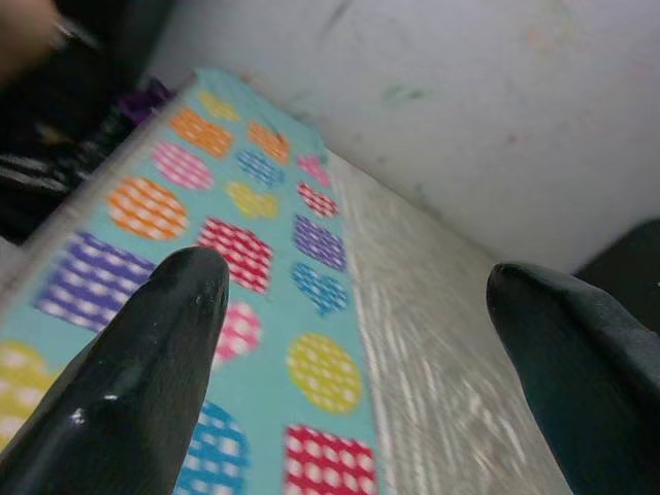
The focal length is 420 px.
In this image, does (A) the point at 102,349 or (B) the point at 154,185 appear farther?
(B) the point at 154,185

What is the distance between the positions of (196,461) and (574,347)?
17.34 inches

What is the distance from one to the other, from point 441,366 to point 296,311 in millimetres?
346

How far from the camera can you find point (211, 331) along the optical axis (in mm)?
88

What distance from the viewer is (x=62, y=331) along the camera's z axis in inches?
16.71

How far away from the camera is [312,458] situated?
503 mm

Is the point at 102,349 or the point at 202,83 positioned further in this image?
the point at 202,83

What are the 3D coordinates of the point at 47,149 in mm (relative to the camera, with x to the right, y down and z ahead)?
(-672, -228, 958)

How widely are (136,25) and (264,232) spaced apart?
1.954 ft

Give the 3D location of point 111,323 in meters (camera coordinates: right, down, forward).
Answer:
(-0.036, 0.012, 0.067)

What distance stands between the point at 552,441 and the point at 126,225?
0.612m

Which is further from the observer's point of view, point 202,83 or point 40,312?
point 202,83

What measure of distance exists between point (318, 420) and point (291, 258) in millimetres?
318

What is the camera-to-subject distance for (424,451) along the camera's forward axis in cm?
63.4

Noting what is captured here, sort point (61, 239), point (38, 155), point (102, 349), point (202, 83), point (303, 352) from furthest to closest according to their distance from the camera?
point (202, 83), point (38, 155), point (303, 352), point (61, 239), point (102, 349)

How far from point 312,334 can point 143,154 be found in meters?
0.426

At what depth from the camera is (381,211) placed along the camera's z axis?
127.1 cm

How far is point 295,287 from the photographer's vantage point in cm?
72.9

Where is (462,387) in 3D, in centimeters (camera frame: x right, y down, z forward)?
(24.8, 27.9, 83.5)

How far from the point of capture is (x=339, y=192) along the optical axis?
1177mm

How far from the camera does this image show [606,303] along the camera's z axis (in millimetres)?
74

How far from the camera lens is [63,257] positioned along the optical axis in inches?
19.07

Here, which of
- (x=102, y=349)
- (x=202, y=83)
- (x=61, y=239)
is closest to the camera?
(x=102, y=349)
